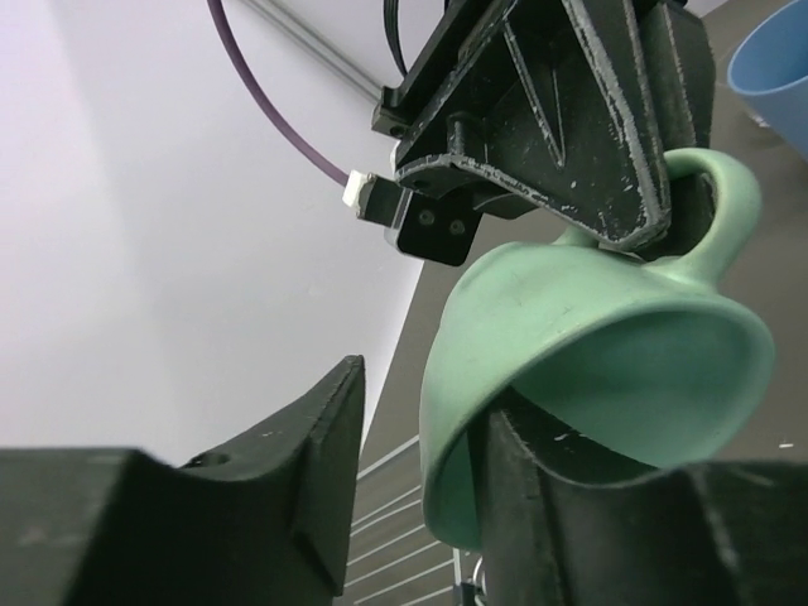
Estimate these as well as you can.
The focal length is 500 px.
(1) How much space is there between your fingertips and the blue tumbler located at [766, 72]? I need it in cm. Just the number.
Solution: 41.8
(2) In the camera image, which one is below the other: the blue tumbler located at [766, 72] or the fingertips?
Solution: the fingertips
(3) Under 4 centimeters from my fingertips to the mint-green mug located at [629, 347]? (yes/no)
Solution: no
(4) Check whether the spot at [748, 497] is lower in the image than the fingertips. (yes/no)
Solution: yes
